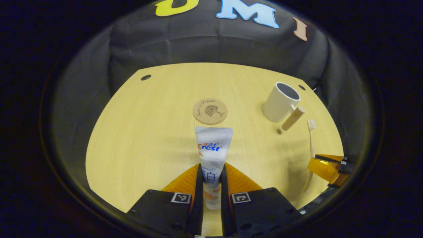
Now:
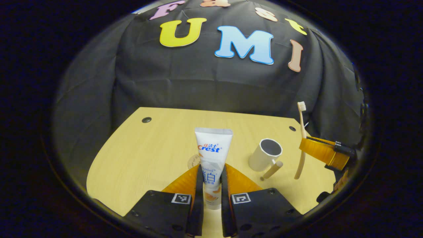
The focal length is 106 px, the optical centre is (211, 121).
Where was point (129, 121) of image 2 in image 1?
[127, 83]
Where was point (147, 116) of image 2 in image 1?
[147, 74]
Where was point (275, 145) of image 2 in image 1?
[292, 91]
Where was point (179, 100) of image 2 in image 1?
[180, 58]
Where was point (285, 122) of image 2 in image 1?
[294, 81]
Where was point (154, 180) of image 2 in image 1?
[154, 135]
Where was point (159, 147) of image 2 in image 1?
[160, 99]
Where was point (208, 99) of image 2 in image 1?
[211, 54]
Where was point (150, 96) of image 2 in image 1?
[148, 59]
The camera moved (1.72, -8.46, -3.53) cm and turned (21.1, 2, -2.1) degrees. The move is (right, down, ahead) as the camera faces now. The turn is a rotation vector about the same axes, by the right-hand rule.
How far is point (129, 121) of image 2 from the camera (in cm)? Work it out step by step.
Same point in image 1: (127, 83)
Lens distortion: too large to triangulate
Depth ≈ 47.7 cm
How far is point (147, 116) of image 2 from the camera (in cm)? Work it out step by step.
Same point in image 1: (147, 74)
Lens distortion: too large to triangulate
Depth ≈ 54.8 cm
